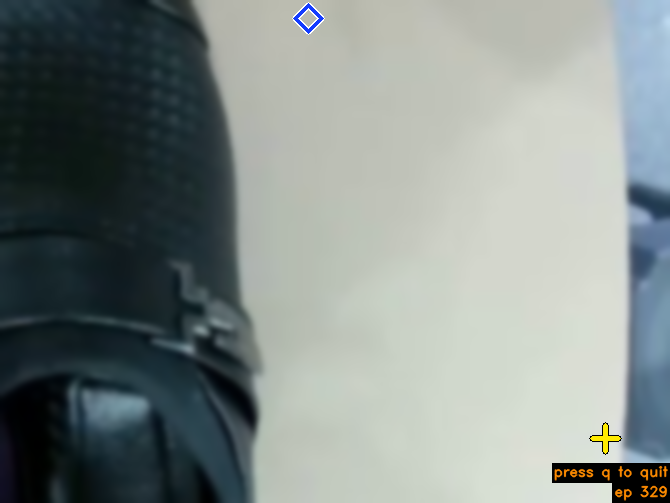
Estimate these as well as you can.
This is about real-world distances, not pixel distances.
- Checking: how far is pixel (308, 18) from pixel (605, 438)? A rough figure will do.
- Roughly 192 millimeters
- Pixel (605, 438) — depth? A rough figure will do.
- Roughly 298 millimeters
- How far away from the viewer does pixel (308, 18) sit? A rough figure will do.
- Roughly 250 millimeters
